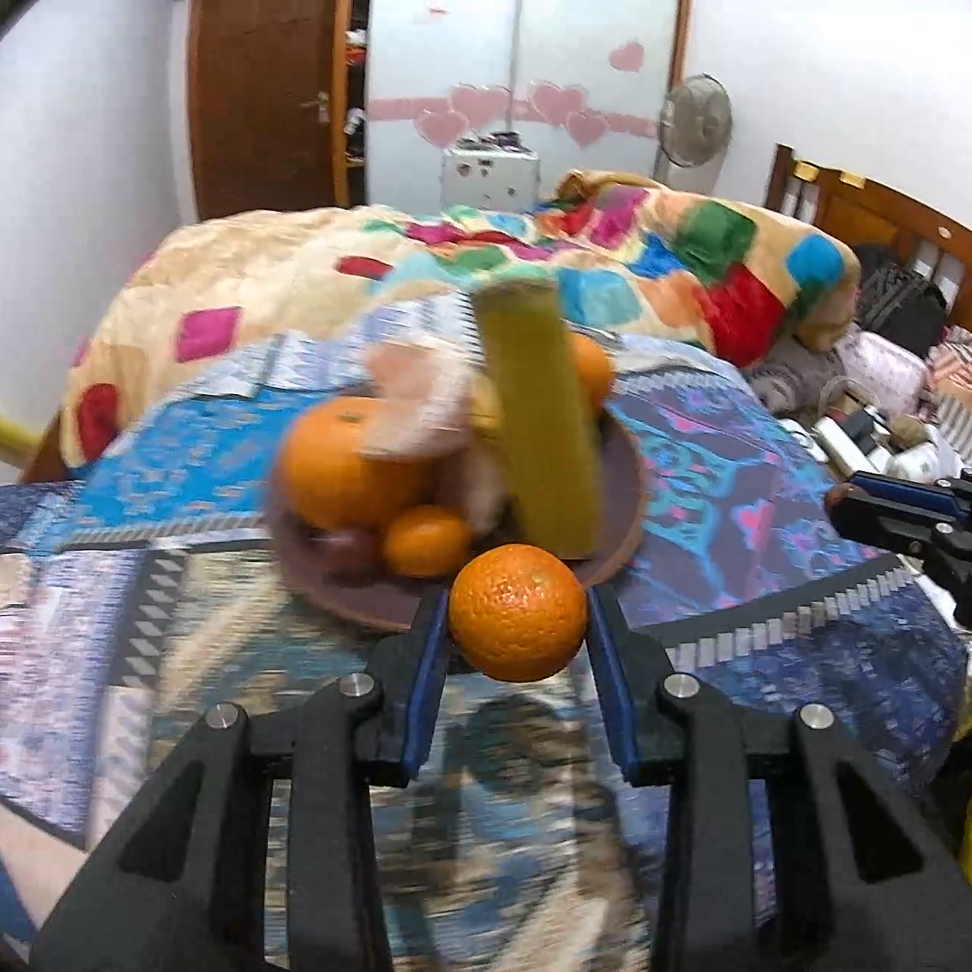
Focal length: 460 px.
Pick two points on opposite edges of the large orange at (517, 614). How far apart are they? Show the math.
Physical size ≈ 3.5 cm
Opposite edges: (517, 544), (517, 682)
Apparent size = 682 - 544 = 138 px
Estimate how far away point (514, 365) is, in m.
0.16
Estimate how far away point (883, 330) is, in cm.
75.5
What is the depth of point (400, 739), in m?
0.07
